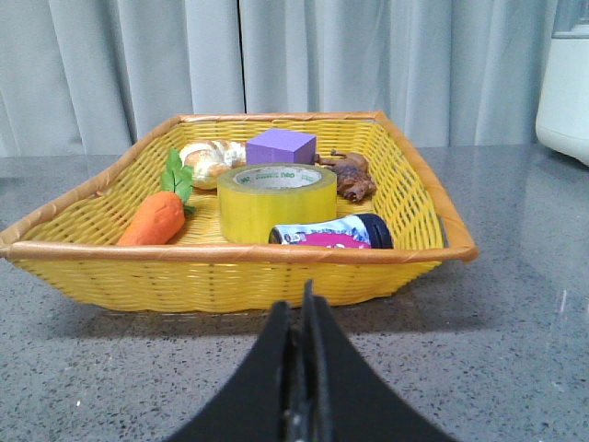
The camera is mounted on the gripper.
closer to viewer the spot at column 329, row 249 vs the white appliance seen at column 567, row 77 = spot at column 329, row 249
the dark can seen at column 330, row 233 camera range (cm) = 31
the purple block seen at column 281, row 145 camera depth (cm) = 49
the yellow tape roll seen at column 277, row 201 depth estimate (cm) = 37
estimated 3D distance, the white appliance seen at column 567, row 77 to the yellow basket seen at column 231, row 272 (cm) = 54
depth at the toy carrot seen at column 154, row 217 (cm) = 39
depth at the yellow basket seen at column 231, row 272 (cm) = 27
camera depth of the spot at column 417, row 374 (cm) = 25
